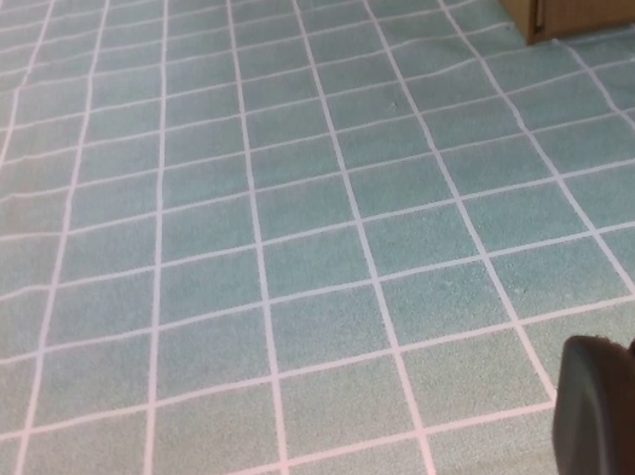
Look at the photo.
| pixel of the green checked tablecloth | (257, 239) |
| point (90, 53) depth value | 52.8 centimeters |
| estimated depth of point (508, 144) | 36.6 centimeters |
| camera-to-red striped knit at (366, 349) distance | Can't see any red striped knit |
